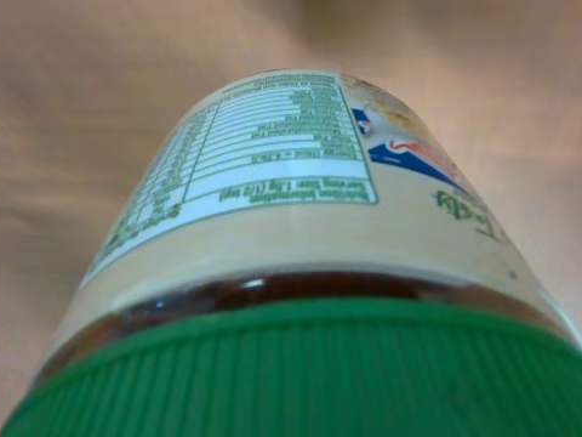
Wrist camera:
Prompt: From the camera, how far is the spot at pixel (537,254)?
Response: 19.7 cm

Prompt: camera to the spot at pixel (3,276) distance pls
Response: 25.3 cm

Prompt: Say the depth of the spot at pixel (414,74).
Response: 17.9 cm

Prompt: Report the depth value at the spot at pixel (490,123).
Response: 18.1 cm

